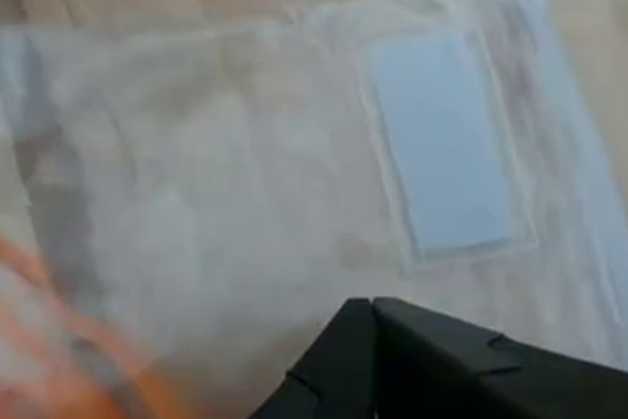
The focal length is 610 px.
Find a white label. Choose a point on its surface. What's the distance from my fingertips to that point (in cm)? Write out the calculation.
Where the fingertips would meet: at (371, 322), depth ≈ 10.9 cm
White label: at (447, 138), depth ≈ 12.8 cm
Forward = object depth - fingertip depth = 12.8 - 10.9 = 1.9 cm
Right of the fingertips ≈ 1.8 cm
Down from the fingertips ≈ -3.5 cm
Straight-line distance = √(forward² + right² + down²) = √(1.9² + 1.8² + (-3.5)²) = 4.4 cm
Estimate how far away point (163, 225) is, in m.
0.118
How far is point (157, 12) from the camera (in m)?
0.128
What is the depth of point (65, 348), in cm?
11.1
